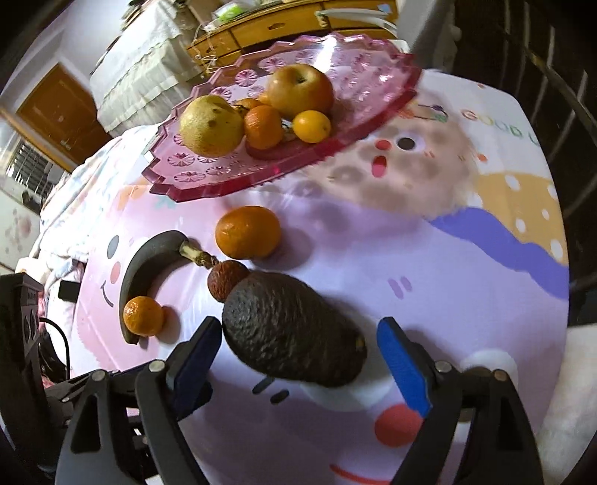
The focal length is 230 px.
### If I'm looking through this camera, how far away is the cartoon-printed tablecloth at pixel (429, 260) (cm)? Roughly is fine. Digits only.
13

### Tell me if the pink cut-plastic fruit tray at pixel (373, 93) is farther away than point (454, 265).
yep

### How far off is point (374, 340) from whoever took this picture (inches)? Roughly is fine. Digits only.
5

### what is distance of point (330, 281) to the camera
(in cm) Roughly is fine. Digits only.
15

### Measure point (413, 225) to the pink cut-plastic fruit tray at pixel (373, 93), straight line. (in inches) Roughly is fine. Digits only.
5

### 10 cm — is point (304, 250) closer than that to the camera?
nope

